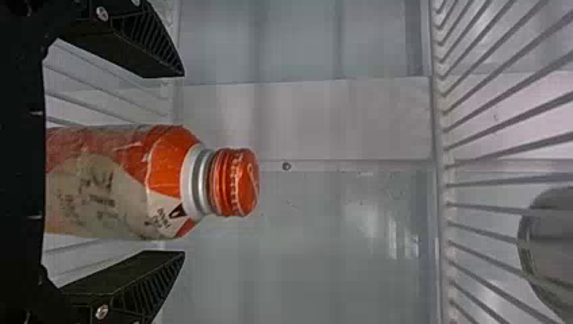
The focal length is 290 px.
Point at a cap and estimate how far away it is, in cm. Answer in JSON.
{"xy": [235, 182], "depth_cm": 14.5}
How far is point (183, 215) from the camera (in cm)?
14.6
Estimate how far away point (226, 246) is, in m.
0.317
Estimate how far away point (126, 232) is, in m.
0.147
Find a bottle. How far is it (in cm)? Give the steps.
Pixel: (122, 182)
Opposite edges: (152, 124), (152, 239)
Apparent span = 239 - 124 = 115 px
True span ≈ 5.9 cm
Distance from the camera = focal length × true span / apparent span = 290 × 5.9 / 115 = 14.9 cm
